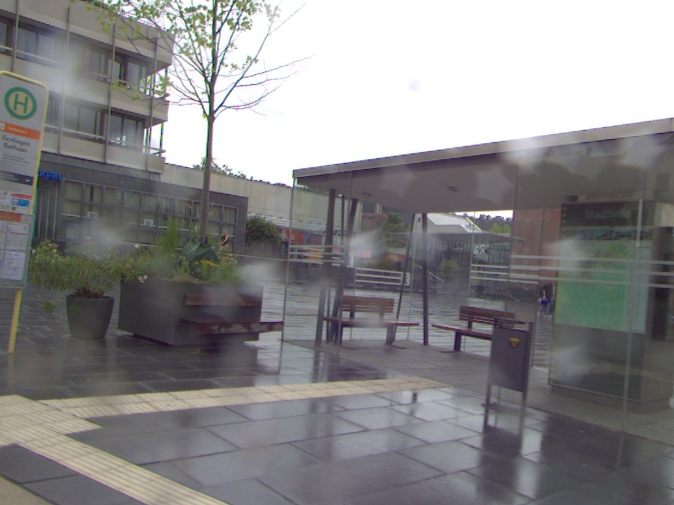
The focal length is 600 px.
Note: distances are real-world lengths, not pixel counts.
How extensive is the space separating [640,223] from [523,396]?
2.35 metres

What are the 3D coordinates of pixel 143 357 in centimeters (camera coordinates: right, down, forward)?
(-271, 144, 881)

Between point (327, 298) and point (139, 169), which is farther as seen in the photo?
point (139, 169)

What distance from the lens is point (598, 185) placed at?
689 cm

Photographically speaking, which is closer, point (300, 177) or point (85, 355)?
point (85, 355)

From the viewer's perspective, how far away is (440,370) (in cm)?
852

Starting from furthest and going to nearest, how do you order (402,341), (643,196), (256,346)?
(402,341)
(256,346)
(643,196)

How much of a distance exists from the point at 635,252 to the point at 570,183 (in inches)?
43.6

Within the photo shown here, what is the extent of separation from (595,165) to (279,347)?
5.47m

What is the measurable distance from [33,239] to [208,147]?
2.91m

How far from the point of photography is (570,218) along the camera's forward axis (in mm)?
7382

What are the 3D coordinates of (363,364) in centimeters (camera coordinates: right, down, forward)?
(38, 153, 846)

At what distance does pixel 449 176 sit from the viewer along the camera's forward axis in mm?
7926

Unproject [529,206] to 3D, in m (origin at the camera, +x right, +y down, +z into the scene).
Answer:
(2.69, -0.62, 8.23)

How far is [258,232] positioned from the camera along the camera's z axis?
44507 mm

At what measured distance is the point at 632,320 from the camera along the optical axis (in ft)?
21.9

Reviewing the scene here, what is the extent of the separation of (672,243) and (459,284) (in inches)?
1516

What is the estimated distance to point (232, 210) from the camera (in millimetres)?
39249

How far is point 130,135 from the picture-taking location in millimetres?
40750

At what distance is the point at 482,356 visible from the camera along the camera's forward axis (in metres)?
10.5

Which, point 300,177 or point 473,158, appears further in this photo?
point 300,177

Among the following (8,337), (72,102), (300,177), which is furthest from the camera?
(72,102)

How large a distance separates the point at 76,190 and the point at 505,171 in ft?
101
